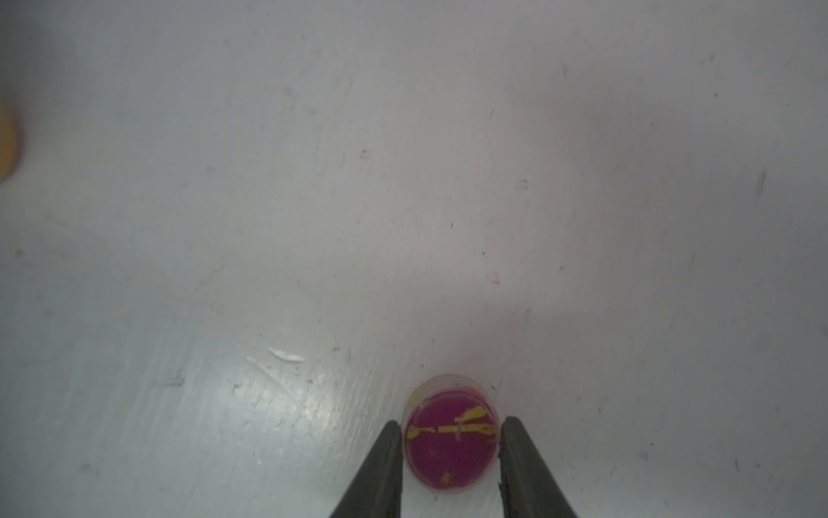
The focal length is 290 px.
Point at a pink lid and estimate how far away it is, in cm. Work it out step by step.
Position in the image: (450, 443)
Endpoints: (434, 393), (469, 485)
Span in pixels = √((469 − 434)² + (485 − 393)²) = 98 px
Physical span ≈ 2.8 cm
Distance = focal length × physical span ÷ span in pixels = 290 × 2.8 ÷ 98 = 8.3 cm
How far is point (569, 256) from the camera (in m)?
0.11
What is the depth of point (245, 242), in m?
0.10
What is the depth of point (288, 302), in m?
0.10
